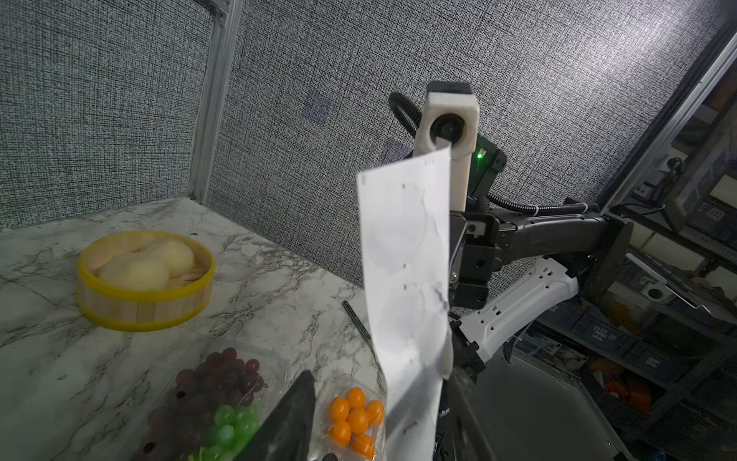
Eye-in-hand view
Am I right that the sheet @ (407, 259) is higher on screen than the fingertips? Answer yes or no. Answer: Yes.
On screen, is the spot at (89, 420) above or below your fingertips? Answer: Below.
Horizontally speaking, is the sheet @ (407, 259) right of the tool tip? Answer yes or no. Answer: Yes.
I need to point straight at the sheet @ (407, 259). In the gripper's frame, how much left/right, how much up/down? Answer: Right: 1.0 cm, up: 4.3 cm.
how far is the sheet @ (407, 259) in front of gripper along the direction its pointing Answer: 1.0 cm.
